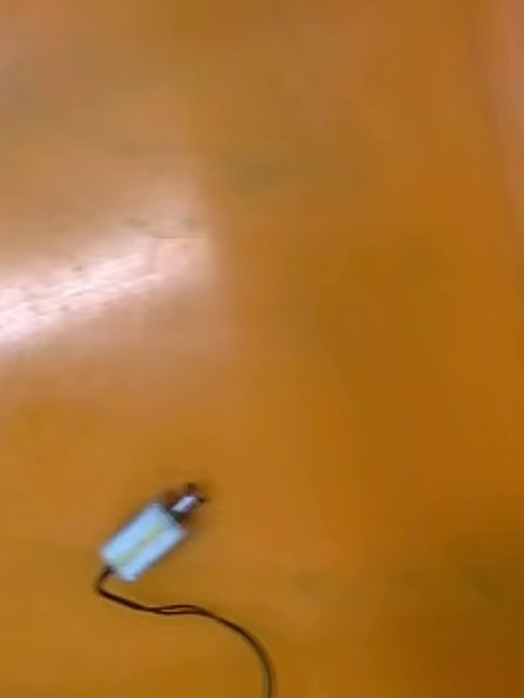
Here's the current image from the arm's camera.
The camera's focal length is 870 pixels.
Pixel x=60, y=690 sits 22.8 cm from the camera.
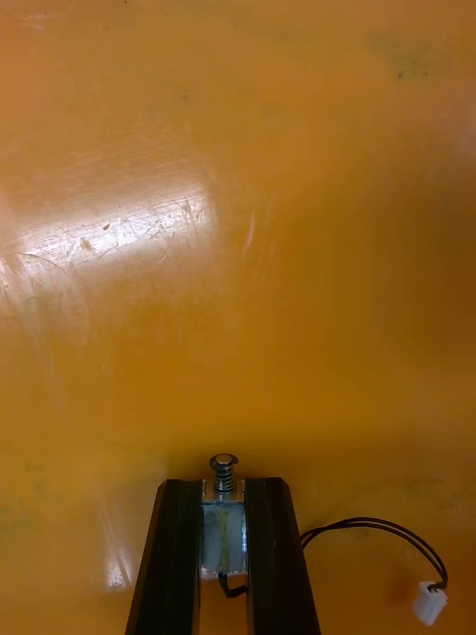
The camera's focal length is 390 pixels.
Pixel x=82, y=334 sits 9.5 cm from the camera.
